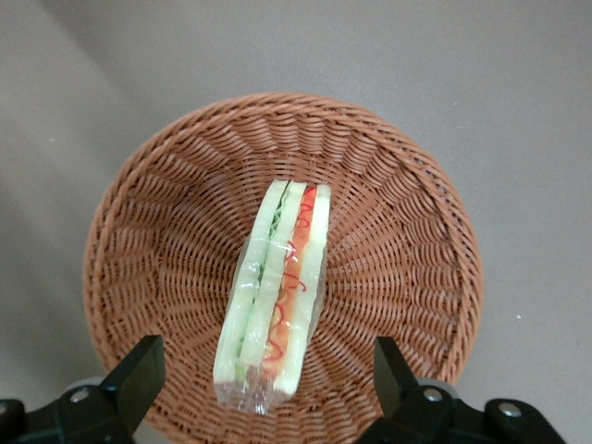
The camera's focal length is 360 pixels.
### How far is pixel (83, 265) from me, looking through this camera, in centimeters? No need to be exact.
26 centimeters

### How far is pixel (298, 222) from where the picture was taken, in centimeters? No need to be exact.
25 centimeters

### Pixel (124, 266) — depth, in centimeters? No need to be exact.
28 centimeters

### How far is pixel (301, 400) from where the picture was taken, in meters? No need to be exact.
0.32 meters

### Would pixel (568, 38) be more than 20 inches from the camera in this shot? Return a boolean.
False

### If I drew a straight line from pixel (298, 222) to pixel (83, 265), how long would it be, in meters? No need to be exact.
0.16 meters

